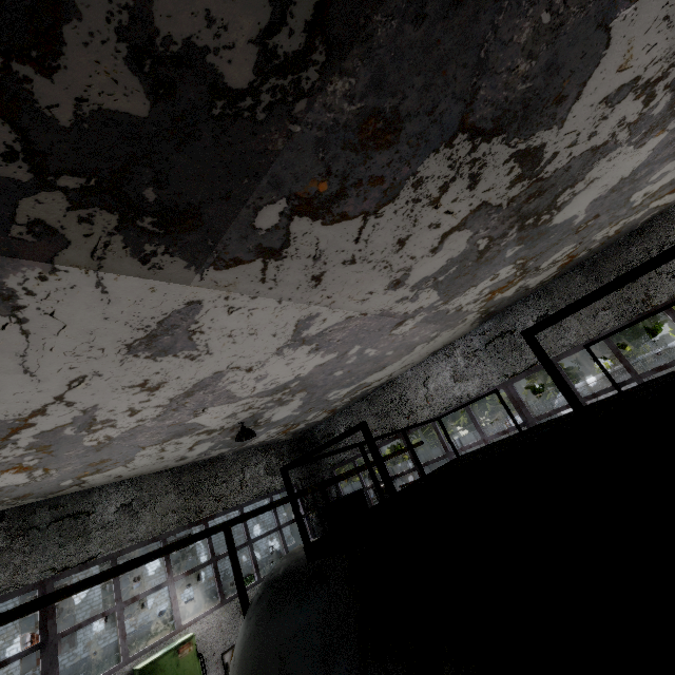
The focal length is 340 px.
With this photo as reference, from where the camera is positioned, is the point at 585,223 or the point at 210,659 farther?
the point at 210,659

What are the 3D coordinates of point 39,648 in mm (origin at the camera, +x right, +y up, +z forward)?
(-6545, -6823, 7414)

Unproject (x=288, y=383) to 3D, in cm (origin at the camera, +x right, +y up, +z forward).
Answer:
(-119, -111, 816)

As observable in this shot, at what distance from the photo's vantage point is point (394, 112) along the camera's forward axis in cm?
290

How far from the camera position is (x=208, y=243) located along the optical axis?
3369mm

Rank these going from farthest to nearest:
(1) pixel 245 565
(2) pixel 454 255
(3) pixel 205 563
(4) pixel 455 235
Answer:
(1) pixel 245 565
(3) pixel 205 563
(2) pixel 454 255
(4) pixel 455 235

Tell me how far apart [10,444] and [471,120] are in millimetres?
7904

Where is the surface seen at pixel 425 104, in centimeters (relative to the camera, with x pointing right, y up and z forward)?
(77, 204, 296)

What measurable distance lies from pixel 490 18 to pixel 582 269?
8.20 m

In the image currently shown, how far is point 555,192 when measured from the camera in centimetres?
515

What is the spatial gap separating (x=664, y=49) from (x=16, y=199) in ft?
19.9

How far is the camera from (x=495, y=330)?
10.1m

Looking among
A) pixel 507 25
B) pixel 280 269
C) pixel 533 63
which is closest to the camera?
pixel 507 25

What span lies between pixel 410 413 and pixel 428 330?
4.17 metres

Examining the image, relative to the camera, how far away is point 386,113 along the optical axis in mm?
2883

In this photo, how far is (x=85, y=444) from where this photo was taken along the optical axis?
21.7 ft

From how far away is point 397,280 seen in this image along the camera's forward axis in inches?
222

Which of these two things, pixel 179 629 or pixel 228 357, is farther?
pixel 179 629

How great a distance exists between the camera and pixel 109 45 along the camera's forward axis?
6.12ft

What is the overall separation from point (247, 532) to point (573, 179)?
13050 millimetres

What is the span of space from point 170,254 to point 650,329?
45127 mm

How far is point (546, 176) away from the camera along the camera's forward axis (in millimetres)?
4680
